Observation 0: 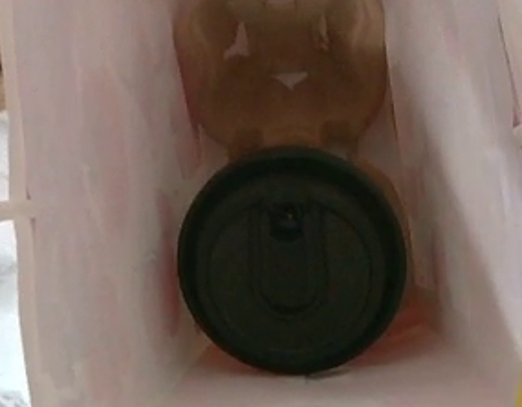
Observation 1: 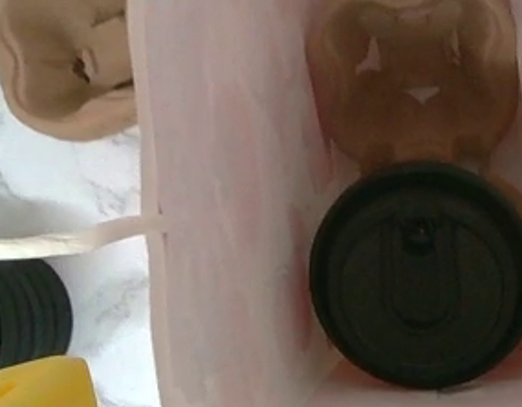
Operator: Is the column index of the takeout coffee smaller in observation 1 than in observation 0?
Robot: No
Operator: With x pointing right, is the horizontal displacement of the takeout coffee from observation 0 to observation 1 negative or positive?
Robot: Positive
